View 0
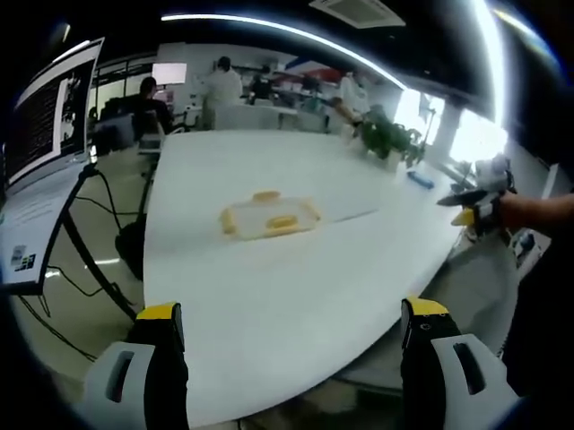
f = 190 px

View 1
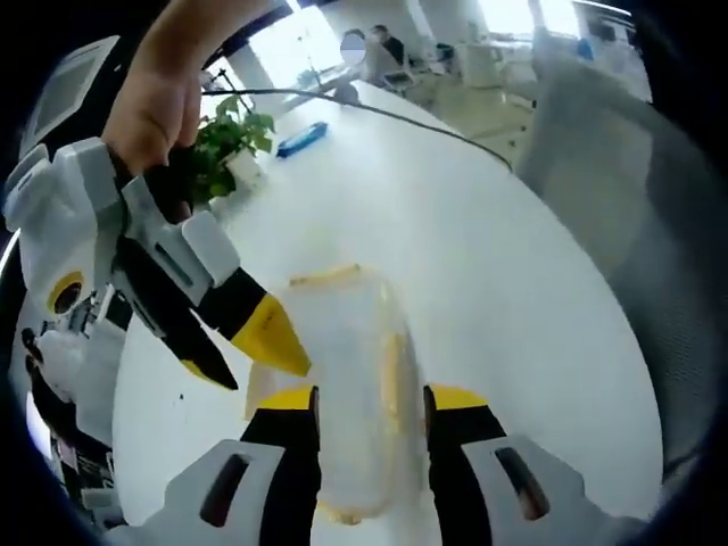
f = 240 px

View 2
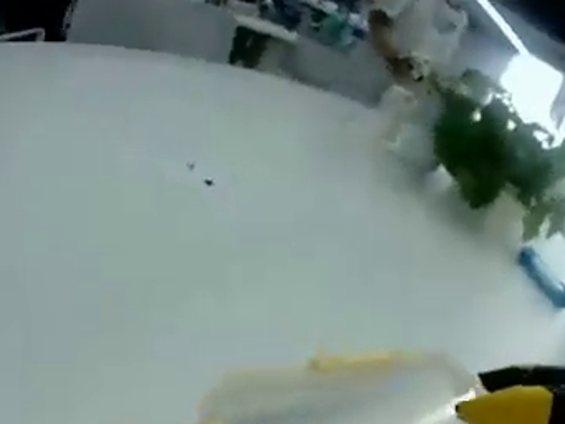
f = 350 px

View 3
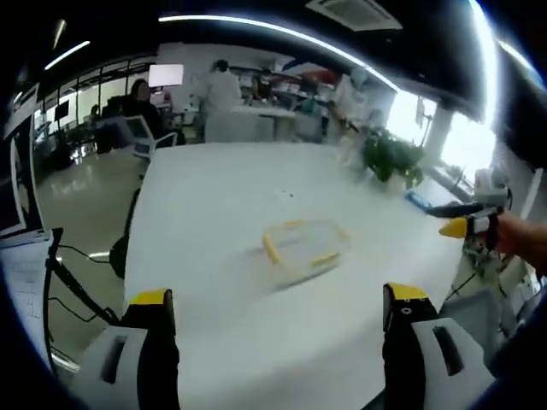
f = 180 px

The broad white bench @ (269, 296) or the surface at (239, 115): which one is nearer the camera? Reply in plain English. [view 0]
The broad white bench @ (269, 296) is the nearer one.
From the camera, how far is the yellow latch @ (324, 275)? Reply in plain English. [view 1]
Roughly 29.7 centimetres from the viewpoint.
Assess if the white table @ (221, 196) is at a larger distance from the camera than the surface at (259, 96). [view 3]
no
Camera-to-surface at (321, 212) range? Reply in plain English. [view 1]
About 38.5 centimetres from the camera.
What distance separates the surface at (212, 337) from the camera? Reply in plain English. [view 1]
That's 31.3 centimetres.
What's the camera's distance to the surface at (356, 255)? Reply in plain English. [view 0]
Approximately 35.2 centimetres.
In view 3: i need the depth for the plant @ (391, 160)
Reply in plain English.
Approximately 71.3 centimetres.
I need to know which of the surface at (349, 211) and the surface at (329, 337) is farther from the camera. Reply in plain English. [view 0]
It's the surface at (349, 211).
